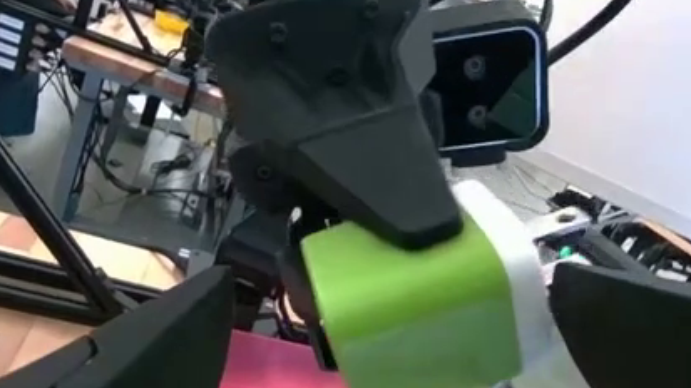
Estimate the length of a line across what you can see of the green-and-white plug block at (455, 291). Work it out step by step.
Physical size ≈ 3.7 cm
Edge pixels: (326, 336), (538, 263)
Size in the image = √((538 - 326)² + (336 - 263)²) = 224 px
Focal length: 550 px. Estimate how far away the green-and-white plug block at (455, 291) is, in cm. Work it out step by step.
Depth = focal length × physical size / size in the image = 550 × 3.7 / 224 = 9.1 cm
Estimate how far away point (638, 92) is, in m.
0.422
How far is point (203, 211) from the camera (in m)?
2.541
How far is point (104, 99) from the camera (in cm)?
188.8
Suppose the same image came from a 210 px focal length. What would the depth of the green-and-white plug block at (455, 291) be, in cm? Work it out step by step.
Depth = focal length × physical size / size in the image = 210 × 3.7 / 224 = 3.5 cm
